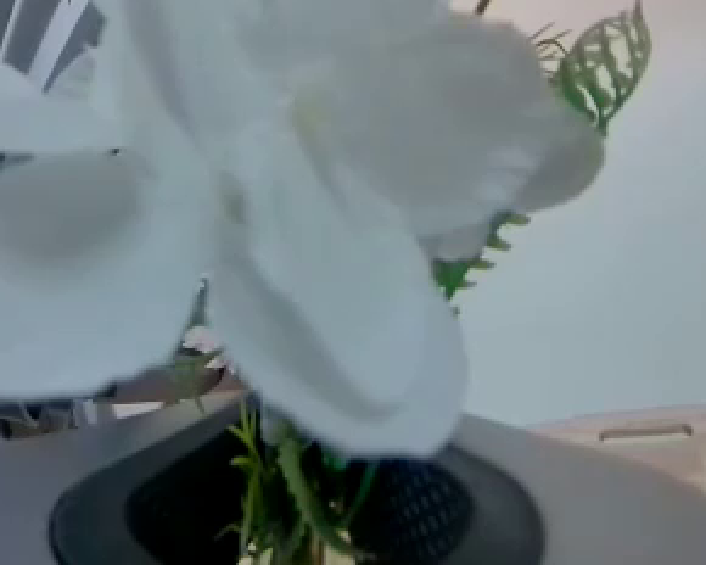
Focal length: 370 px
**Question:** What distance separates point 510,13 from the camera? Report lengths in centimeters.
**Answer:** 66.5 cm.

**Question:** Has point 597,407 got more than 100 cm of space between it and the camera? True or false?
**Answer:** False.

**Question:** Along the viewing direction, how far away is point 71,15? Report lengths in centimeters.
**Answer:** 82.5 cm.

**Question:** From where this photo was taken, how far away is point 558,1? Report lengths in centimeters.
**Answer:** 60.5 cm.

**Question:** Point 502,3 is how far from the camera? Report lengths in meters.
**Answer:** 0.665 m.

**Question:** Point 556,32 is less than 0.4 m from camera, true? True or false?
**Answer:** False.

